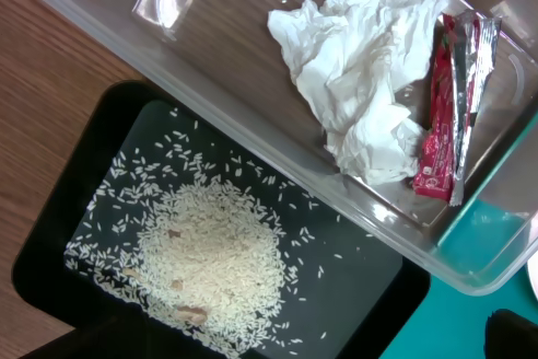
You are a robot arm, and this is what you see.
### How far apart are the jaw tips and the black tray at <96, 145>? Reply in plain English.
Approximately 9.7 in.

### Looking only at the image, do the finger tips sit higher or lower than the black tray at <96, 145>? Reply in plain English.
The finger tips are lower in the image.

